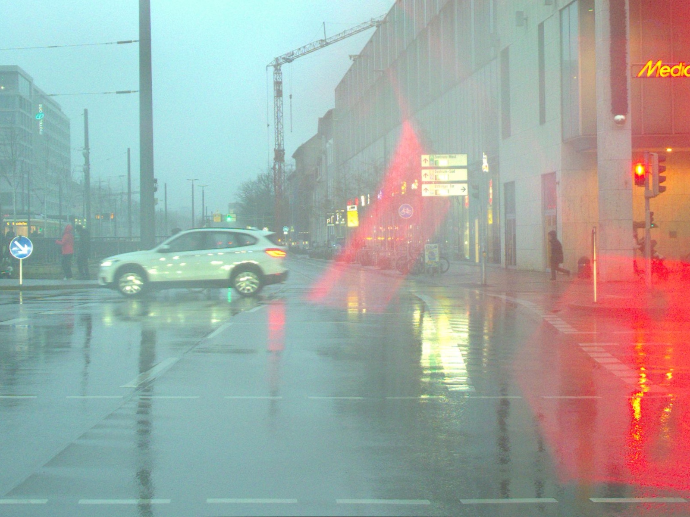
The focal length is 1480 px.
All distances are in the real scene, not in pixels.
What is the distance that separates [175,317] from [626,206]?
17.0 meters

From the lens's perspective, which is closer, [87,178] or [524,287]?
[87,178]

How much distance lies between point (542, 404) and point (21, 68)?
2596 cm

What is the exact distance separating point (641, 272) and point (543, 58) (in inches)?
534

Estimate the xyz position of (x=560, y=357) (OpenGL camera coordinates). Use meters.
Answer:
(8.21, -3.77, -56.50)

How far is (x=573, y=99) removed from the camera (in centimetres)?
5111

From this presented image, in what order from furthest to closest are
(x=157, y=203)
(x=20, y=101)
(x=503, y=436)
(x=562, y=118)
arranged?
(x=503, y=436) → (x=562, y=118) → (x=157, y=203) → (x=20, y=101)

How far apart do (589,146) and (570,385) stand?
9.96 metres

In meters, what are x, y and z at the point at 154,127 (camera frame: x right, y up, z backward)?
(-5.88, 4.01, -45.41)

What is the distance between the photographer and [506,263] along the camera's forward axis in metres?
56.6

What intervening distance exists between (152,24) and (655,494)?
38.9 metres

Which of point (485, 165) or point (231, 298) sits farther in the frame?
point (485, 165)

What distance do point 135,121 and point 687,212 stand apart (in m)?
21.2

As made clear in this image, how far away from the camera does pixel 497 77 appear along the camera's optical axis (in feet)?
185

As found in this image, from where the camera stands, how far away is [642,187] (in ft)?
148

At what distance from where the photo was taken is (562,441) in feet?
184

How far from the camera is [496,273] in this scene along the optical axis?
5680 centimetres

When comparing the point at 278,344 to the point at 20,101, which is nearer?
the point at 278,344

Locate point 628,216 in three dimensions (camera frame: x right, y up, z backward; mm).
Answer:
(8628, 1277, -45217)

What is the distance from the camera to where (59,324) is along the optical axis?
3940 cm

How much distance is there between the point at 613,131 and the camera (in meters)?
45.6

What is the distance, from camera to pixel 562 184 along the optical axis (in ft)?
185

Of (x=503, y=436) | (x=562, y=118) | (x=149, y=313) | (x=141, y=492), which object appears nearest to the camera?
(x=141, y=492)
